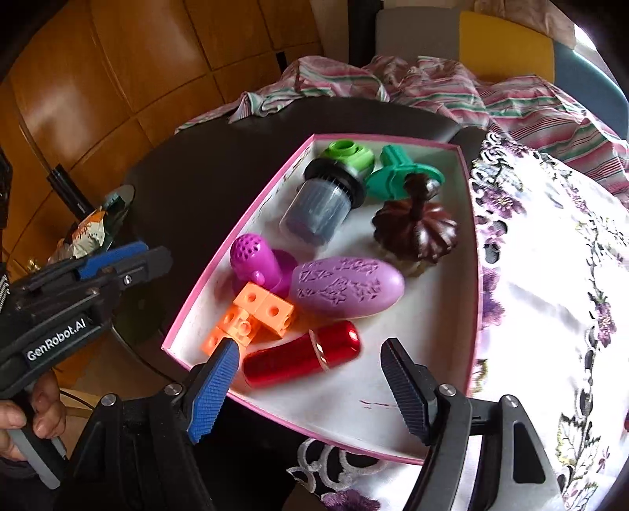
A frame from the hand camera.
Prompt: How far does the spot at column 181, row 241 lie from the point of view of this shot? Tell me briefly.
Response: The spot at column 181, row 241 appears at a camera distance of 27.0 centimetres.

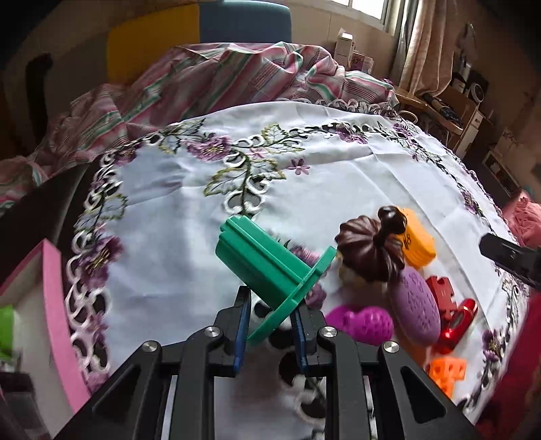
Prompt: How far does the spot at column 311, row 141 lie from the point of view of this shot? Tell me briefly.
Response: The spot at column 311, row 141 appears at a camera distance of 28.3 centimetres.

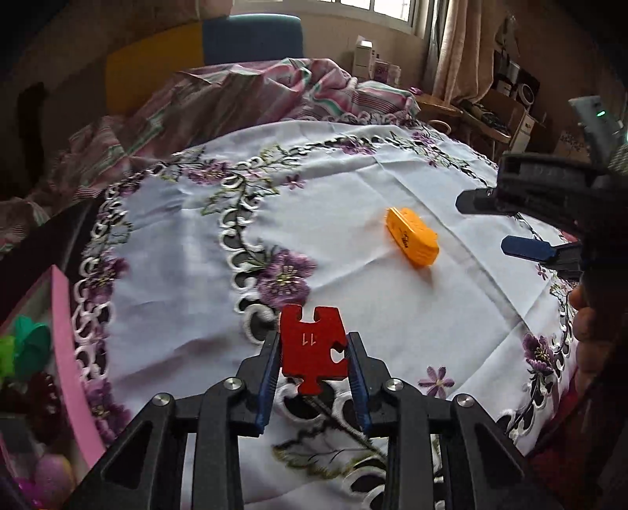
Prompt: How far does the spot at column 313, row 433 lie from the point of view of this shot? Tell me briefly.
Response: The spot at column 313, row 433 appears at a camera distance of 12.6 centimetres.

